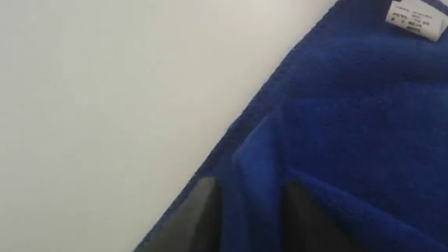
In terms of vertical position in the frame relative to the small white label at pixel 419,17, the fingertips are further down.
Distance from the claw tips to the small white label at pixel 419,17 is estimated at 12.2 centimeters.
